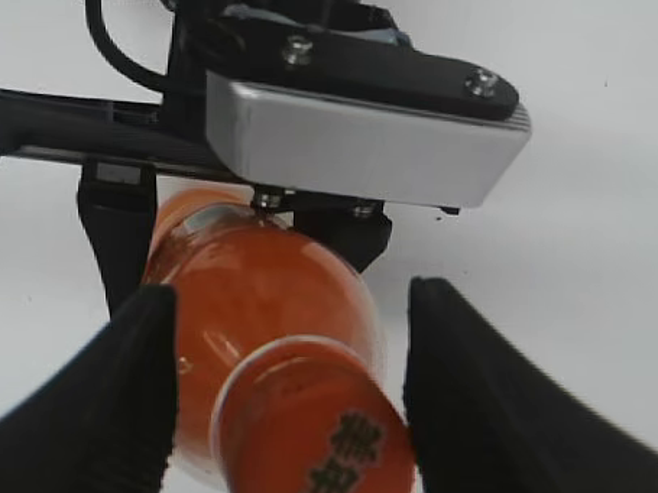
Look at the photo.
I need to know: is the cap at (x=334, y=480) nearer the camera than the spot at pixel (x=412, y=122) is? Yes.
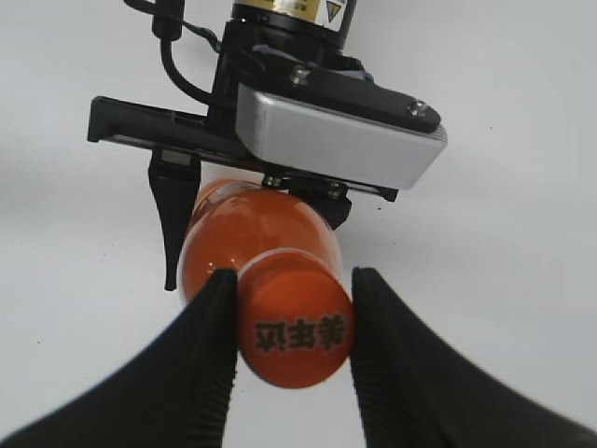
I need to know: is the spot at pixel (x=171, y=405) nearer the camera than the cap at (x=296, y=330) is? Yes.
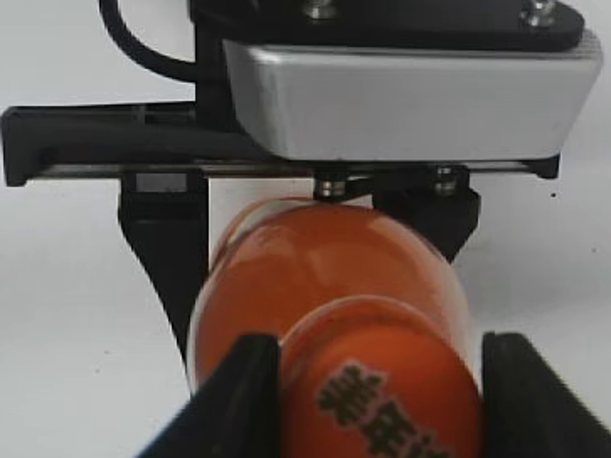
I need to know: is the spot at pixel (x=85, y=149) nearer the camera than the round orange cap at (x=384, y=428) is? No.
